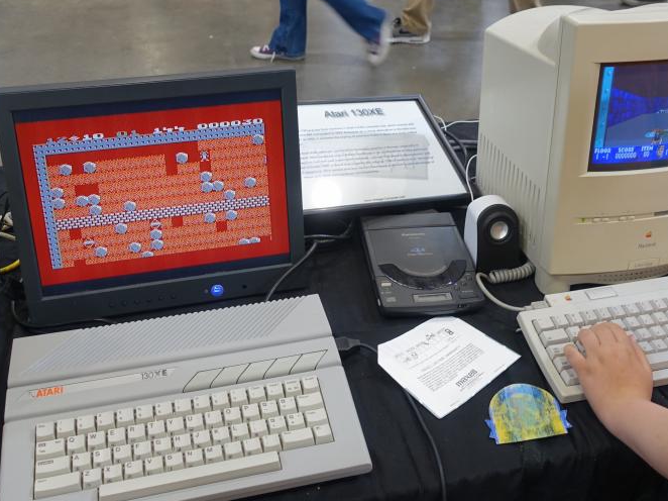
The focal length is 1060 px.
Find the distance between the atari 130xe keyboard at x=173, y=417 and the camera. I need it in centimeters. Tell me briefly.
I'd say 104.4 centimeters.
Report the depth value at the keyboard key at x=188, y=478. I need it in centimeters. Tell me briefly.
It's roughly 99.1 centimeters from the lens.
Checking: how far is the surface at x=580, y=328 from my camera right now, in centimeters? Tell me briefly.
The camera is 116.4 centimeters from the surface at x=580, y=328.
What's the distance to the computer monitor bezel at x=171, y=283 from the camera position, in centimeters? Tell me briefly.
Roughly 120.1 centimeters from the viewpoint.
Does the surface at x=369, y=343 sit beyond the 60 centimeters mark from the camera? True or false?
True.
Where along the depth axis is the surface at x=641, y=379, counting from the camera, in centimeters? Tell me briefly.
109.2 centimeters from the camera.
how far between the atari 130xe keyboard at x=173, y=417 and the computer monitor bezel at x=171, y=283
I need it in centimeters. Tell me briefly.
It comes to 19.6 centimeters.
